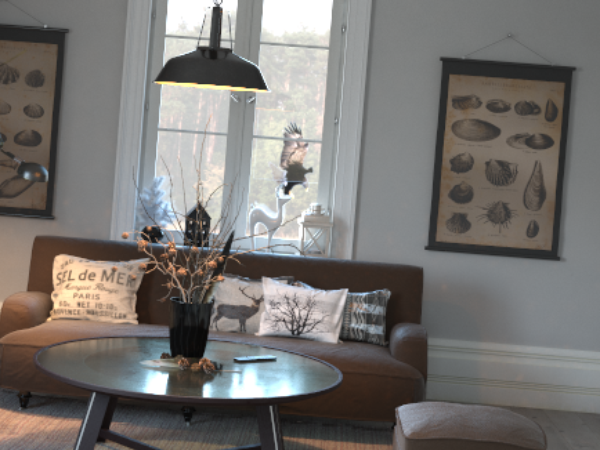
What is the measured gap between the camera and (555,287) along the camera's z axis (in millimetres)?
7260

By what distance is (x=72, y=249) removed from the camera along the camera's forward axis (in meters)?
6.71

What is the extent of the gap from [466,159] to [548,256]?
0.74 metres

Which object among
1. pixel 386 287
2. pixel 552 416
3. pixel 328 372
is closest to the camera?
pixel 328 372

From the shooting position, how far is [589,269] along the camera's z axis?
23.8 ft

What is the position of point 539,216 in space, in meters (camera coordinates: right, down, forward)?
(1.40, -0.06, 7.19)

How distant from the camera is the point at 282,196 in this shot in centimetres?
731

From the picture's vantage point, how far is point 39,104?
23.7 ft

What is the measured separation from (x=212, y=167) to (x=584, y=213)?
2.21m

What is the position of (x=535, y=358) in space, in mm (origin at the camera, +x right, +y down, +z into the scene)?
(1381, 777, 7270)

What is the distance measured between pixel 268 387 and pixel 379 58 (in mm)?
2873

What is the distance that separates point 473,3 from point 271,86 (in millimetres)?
1285

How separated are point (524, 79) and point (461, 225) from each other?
93 cm

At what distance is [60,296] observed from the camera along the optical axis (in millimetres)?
6488

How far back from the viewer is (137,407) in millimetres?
6407

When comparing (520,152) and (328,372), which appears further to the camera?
(520,152)

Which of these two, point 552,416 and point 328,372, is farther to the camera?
point 552,416

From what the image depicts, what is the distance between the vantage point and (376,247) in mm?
7270

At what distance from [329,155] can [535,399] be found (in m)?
1.87

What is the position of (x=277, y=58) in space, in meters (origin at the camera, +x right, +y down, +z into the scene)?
(-0.14, -0.99, 7.25)

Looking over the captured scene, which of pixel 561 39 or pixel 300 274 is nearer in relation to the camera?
pixel 300 274

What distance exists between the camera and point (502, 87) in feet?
23.4

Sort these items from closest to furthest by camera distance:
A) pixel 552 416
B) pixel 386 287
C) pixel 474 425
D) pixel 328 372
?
pixel 474 425, pixel 328 372, pixel 386 287, pixel 552 416
